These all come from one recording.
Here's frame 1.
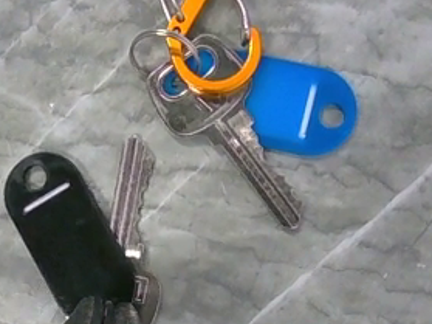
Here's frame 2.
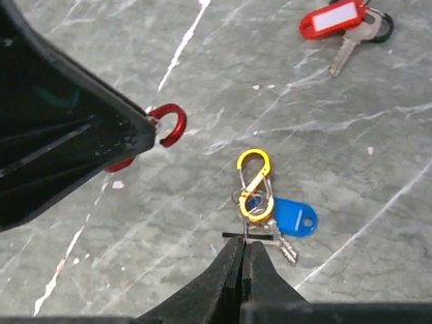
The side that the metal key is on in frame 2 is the right.
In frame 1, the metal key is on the left.
